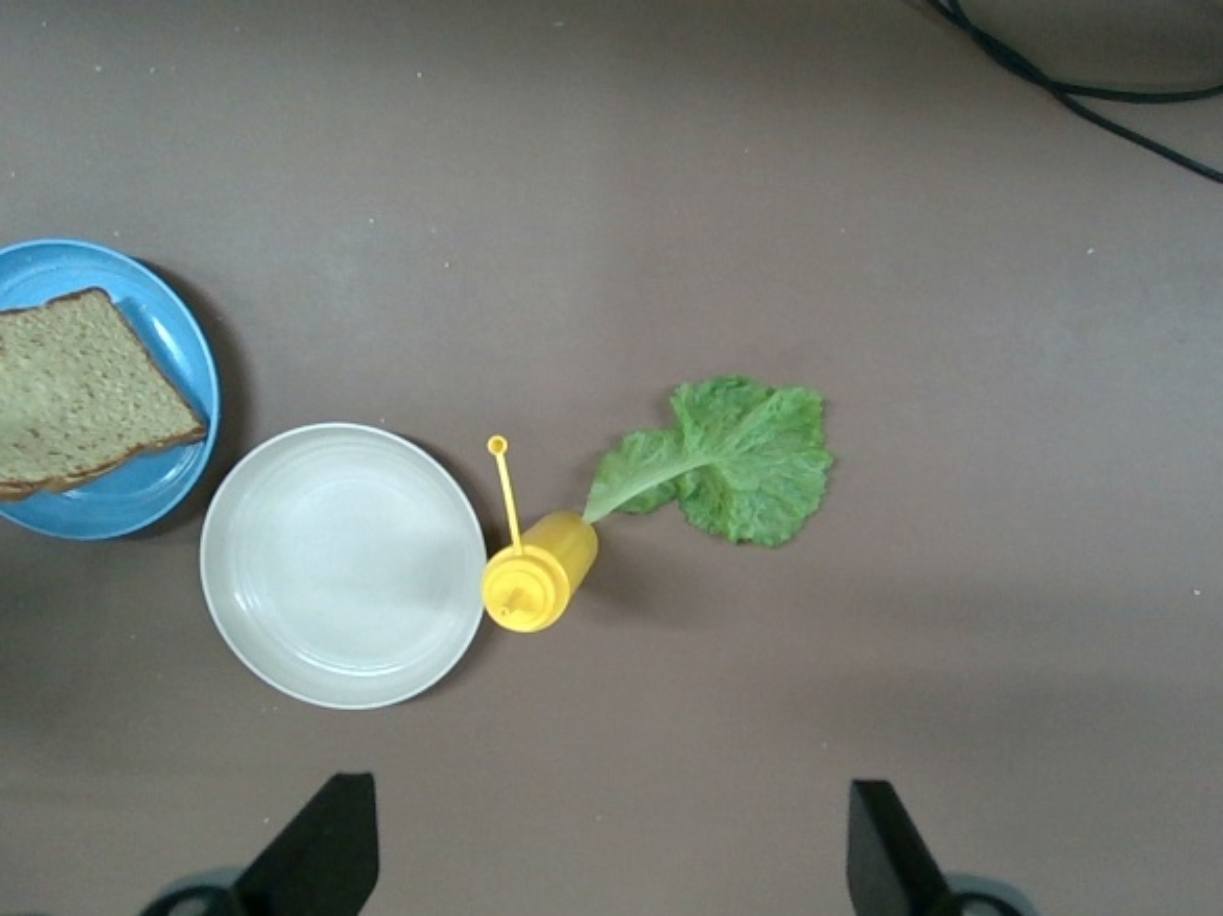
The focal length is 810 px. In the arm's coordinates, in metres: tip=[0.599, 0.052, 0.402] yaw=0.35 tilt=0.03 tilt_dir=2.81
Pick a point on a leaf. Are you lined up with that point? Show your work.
Leaf: at (744, 460)
Where the gripper would land: (666, 534)
Error right in the picture ≈ 0.053 m
Error up in the picture ≈ 0.053 m
Picture right, in the arm's axes = (cos(yaw), sin(yaw)) = (cos(0.35), sin(0.35)) = (0.939, 0.343)
Picture up, in the arm's axes = (-sin(yaw), cos(yaw)) = (-0.343, 0.939)
Move = error right × picture right + error up × picture up = 0.053 × (0.939, 0.343) + 0.053 × (-0.343, 0.939) = (0.032, 0.068) m
New position = tip + move = (0.599, 0.052) + (0.032, 0.068) = (0.631, 0.120) m
Length of the move = √(0.032² + 0.068²) = 0.075 m
Lined up (within 0.02 m)? 0.075 ≥ 0.02, so no
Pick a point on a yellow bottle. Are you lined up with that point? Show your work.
Yellow bottle: at (531, 579)
Where the gripper would land: (666, 534)
Error right in the picture ≈ -0.066 m
Error up in the picture ≈ -0.003 m
Picture right, in the arm's axes = (cos(yaw), sin(yaw)) = (cos(0.35), sin(0.35)) = (0.939, 0.343)
Picture up, in the arm's axes = (-sin(yaw), cos(yaw)) = (-0.343, 0.939)
Move = error right × picture right + error up × picture up = -0.066 × (0.939, 0.343) + (-0.003) × (-0.343, 0.939) = (-0.061, -0.025) m
New position = tip + move = (0.599, 0.052) + (-0.061, -0.025) = (0.538, 0.027) m
Length of the move = √((-0.061)² + (-0.025)²) = 0.066 m
Lined up (within 0.02 m)? 0.066 ≥ 0.02, so no
